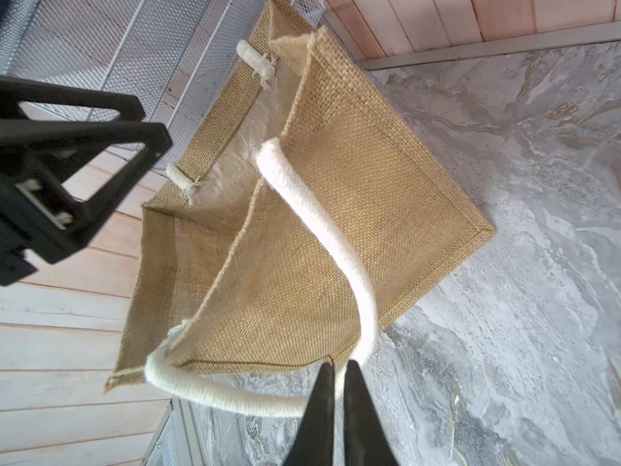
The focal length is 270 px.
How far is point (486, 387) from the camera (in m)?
0.23
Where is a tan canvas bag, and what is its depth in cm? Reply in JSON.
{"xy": [239, 272], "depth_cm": 16.0}
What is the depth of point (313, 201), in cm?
13.1
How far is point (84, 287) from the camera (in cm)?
43.5
